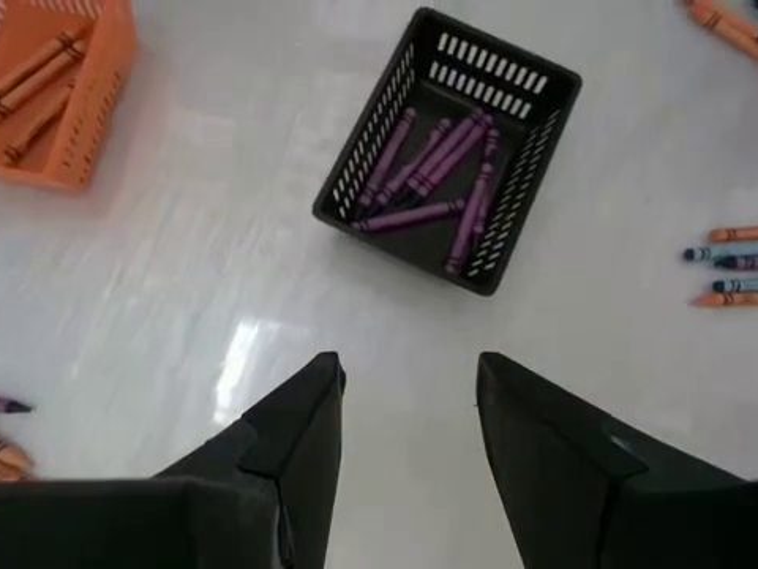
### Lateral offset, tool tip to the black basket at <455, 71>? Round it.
Right: 0.05 meters.

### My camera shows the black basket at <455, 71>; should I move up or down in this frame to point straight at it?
Up.

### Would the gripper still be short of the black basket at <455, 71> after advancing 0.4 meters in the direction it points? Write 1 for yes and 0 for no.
0

